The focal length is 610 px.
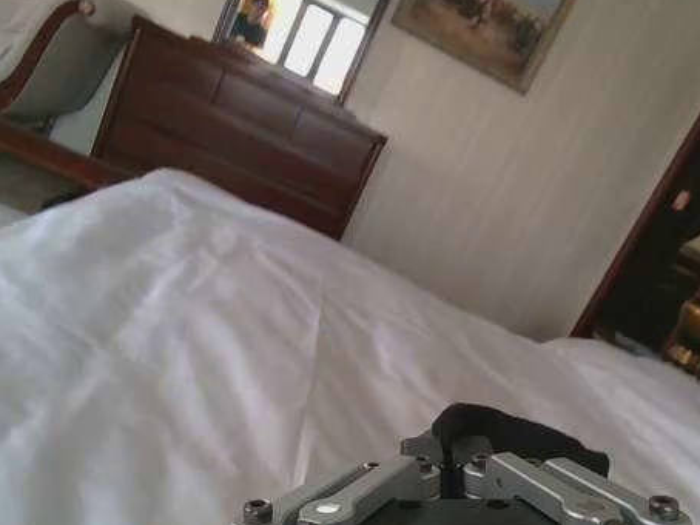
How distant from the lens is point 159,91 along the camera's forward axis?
2.747m

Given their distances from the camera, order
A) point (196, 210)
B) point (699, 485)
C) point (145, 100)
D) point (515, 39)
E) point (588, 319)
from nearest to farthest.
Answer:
1. point (699, 485)
2. point (196, 210)
3. point (145, 100)
4. point (515, 39)
5. point (588, 319)

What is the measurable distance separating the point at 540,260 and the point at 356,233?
108.3cm

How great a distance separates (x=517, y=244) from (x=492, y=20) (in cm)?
119.4

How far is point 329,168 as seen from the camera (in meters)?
2.855

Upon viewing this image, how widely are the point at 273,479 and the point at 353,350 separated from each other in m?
0.354

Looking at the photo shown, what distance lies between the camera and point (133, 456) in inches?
18.37

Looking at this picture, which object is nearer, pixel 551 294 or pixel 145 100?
pixel 145 100

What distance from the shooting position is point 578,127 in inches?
130.35

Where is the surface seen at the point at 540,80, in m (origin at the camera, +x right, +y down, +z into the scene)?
(1.019, -0.971, 3.247)

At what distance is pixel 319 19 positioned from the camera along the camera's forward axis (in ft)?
10.228

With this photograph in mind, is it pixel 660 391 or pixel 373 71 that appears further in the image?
pixel 373 71

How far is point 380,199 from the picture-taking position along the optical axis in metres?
3.365

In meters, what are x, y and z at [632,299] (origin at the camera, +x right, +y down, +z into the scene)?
(1.664, 0.215, 3.437)

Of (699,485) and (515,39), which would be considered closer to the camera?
(699,485)

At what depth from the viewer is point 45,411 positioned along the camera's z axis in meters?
0.471

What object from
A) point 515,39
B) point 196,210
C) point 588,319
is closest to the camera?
point 196,210

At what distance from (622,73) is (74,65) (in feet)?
8.770

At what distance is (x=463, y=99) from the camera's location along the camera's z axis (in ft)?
10.692

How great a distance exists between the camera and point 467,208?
3.397m

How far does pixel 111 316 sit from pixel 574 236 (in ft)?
10.504

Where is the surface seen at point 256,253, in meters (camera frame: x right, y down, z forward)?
(-0.158, -0.014, 1.074)

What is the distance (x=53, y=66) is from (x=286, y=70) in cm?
105.8
